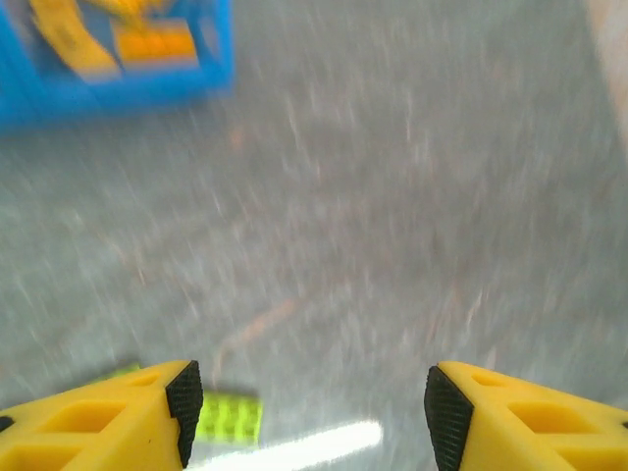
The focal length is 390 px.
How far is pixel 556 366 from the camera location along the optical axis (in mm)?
448

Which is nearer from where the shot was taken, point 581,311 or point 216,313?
point 216,313

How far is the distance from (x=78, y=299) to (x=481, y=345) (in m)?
0.40

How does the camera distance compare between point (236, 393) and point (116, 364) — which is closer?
point (116, 364)

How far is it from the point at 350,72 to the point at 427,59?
109 mm

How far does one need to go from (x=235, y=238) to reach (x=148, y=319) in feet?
0.33

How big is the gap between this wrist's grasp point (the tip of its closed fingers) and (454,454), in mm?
34

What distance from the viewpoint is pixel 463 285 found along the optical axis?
1.398ft

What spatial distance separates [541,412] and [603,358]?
529 mm

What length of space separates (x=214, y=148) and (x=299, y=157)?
0.08 meters

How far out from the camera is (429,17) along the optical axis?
0.48m

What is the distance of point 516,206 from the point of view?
0.47m

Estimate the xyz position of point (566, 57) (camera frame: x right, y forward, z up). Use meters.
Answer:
(0.369, 0.548, 0.257)

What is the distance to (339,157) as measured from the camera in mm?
405

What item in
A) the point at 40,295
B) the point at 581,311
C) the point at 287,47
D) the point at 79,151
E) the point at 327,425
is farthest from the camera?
the point at 581,311

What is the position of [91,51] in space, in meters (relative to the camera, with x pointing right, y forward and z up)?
(-0.185, 0.325, 0.157)

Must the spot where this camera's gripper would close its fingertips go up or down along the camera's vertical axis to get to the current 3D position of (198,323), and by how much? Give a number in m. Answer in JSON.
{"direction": "down", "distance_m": 0.041}

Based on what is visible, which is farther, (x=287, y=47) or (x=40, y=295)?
(x=287, y=47)

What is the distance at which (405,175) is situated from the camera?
0.43 m

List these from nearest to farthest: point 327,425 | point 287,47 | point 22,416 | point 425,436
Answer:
point 22,416 → point 327,425 → point 425,436 → point 287,47

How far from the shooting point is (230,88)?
38.1 cm

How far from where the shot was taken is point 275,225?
0.37 meters

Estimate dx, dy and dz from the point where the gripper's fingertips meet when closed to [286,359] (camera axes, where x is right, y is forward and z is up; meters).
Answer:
(-0.022, 0.259, -0.078)

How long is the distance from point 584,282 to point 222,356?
0.45 meters

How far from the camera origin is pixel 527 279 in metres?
0.46

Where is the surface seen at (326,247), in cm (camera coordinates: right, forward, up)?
(1.7, 38.3, -1.1)

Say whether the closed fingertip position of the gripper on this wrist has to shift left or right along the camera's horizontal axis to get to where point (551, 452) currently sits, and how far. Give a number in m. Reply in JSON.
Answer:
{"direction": "right", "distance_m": 0.034}
